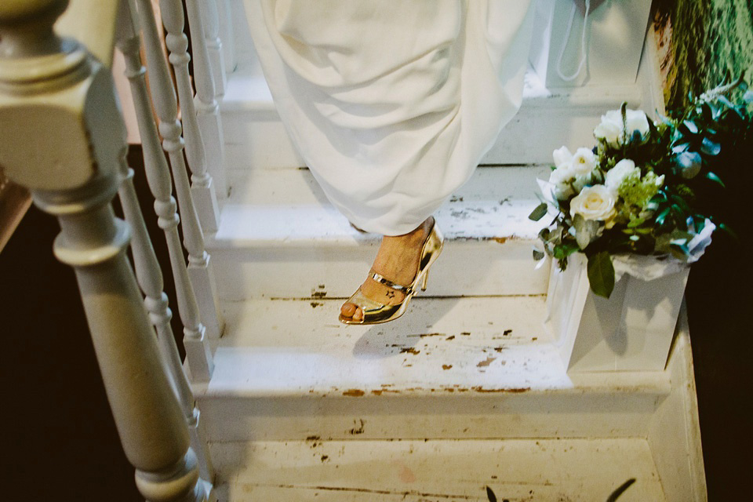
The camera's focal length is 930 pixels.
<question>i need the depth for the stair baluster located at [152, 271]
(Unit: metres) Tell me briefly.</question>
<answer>About 1.25 m from the camera.</answer>
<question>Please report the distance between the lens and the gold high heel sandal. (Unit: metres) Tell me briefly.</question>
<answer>1.53 m from the camera.</answer>
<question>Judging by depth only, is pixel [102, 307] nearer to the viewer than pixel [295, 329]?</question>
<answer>Yes.</answer>
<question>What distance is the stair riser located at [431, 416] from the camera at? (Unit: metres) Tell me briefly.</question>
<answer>Maybe 1.58 m.</answer>
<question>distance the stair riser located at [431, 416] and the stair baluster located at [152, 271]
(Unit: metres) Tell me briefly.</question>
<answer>It's about 0.58 m.</answer>
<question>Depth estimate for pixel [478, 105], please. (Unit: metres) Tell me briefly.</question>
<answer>Around 1.39 m.</answer>
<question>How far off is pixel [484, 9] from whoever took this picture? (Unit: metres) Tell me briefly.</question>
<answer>Around 1.36 m.</answer>
